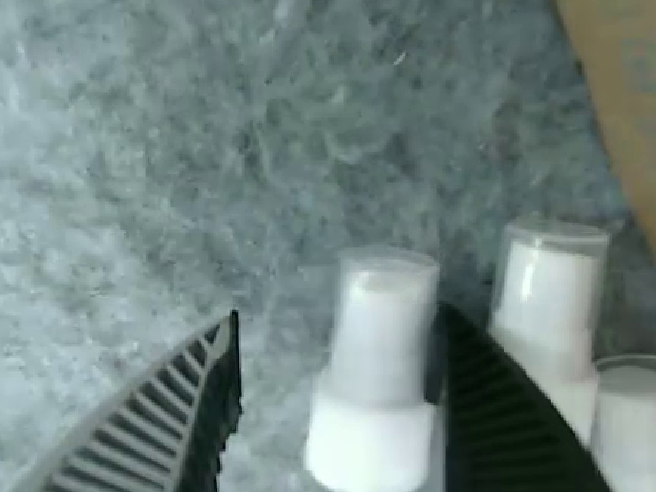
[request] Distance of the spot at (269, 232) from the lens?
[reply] About 12.5 centimetres.
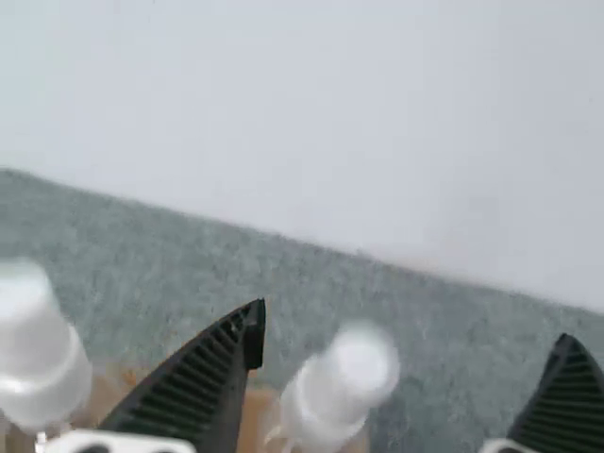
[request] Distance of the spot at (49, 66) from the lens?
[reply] About 29.7 centimetres.
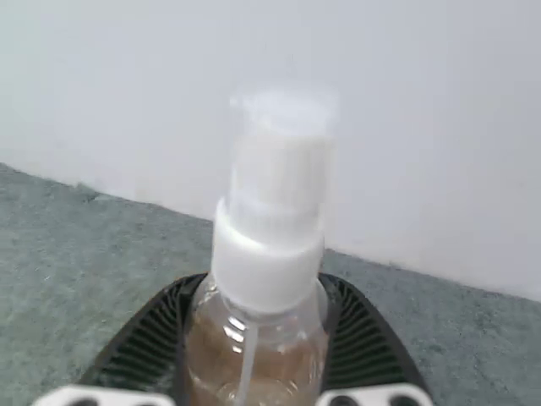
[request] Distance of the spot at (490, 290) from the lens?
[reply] About 39.5 centimetres.
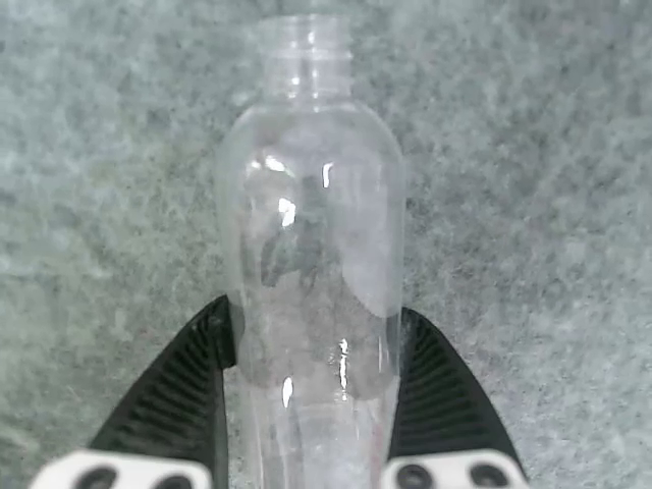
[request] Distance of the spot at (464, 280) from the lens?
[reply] About 14.0 centimetres.
